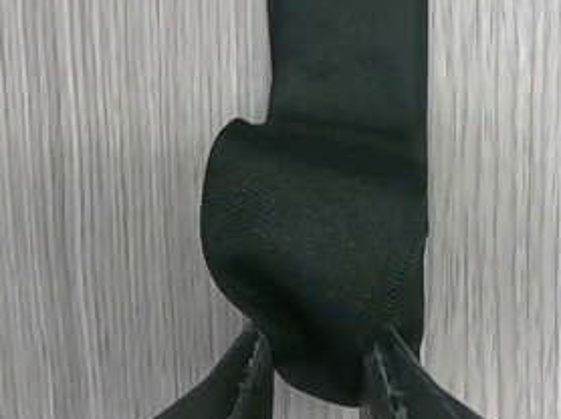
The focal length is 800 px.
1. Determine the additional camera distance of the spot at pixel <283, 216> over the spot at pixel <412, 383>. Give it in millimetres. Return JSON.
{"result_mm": 29}
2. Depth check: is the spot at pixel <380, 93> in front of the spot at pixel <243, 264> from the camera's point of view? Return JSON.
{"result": false}
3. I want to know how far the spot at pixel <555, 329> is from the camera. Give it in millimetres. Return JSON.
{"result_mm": 186}
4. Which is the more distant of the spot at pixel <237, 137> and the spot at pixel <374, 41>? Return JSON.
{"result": "spot at pixel <374, 41>"}
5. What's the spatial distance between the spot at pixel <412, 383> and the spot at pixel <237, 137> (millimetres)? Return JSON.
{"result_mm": 58}
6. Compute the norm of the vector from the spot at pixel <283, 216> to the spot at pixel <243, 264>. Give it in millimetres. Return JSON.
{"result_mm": 11}
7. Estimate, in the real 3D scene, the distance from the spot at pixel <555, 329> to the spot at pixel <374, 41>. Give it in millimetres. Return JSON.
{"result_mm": 81}
